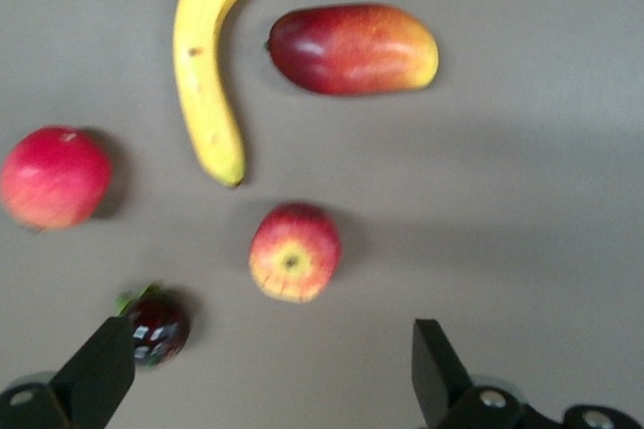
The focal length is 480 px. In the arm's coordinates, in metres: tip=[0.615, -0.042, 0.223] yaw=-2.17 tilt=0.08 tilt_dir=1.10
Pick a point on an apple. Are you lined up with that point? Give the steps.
Apple: pixel (294, 248)
Where the gripper would land: (309, 225)
Offset right in the image ≈ -0.010 m
Offset up in the image ≈ -0.015 m
Image right, in the arm's axes = (cos(yaw), sin(yaw)) = (cos(-2.17), sin(-2.17)) = (-0.564, -0.826)
Image up, in the arm's axes = (-sin(yaw), cos(yaw)) = (0.826, -0.564)
Move = offset right · image right + offset up · image up = -0.010 · (-0.564, -0.826) + (-0.015) · (0.826, -0.564) = (-0.007, 0.017) m
Target = tip + move = (0.615, -0.042) + (-0.007, 0.017) = (0.608, -0.025) m
Distance to move = √((-0.007)² + 0.017²) = 0.018 m
Lined up (within 0.02 m)? 0.018 < 0.02, so yes
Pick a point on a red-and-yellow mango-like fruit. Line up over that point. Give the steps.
Red-and-yellow mango-like fruit: pixel (351, 49)
Where the gripper would land: (309, 225)
Offset right in the image ≈ 0.031 m
Offset up in the image ≈ 0.124 m
Image right, in the arm's axes = (cos(yaw), sin(yaw)) = (cos(-2.17), sin(-2.17)) = (-0.564, -0.826)
Image up, in the arm's axes = (-sin(yaw), cos(yaw)) = (0.826, -0.564)
Move = offset right · image right + offset up · image up = 0.031 · (-0.564, -0.826) + 0.124 · (0.826, -0.564) = (0.085, -0.096) m
Target = tip + move = (0.615, -0.042) + (0.085, -0.096) = (0.700, -0.138) m
Distance to move = √(0.085² + (-0.096)²) = 0.128 m
Lined up before moving (within 0.02 m)? 0.128 ≥ 0.02, so no
